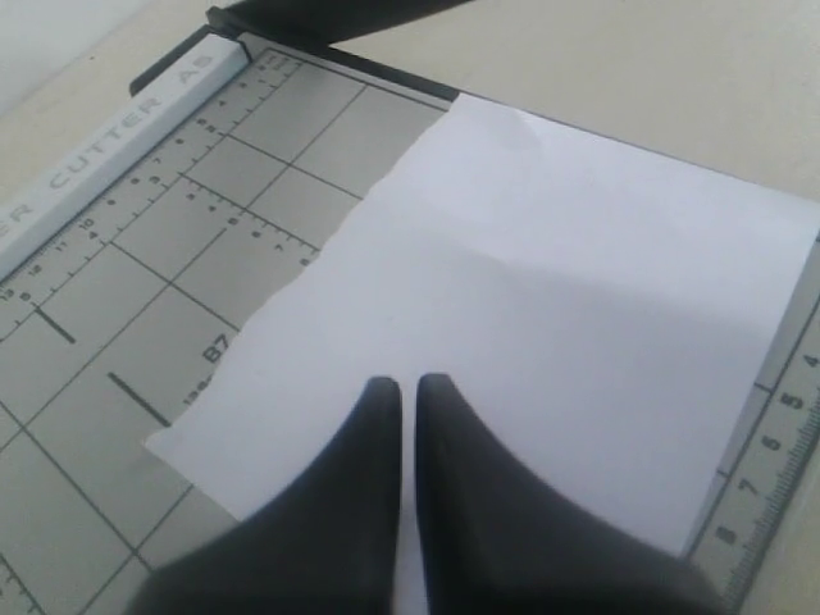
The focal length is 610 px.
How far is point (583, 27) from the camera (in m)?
0.259
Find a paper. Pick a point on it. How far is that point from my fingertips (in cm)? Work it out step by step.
Where the fingertips would meet: at (399, 423), depth: about 12.1 cm
Paper: at (596, 285), depth: about 14.5 cm
Forward = object depth - fingertip depth = 14.5 - 12.1 = 2.4 cm
Right of the fingertips: about 4.6 cm
Down from the fingertips: about -2.7 cm
Distance = sqrt(forward^2 + right^2 + down^2) = sqrt(2.4^2 + 4.6^2 + (-2.7)^2) = 5.8 cm
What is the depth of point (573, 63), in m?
0.248
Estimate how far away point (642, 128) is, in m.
0.221
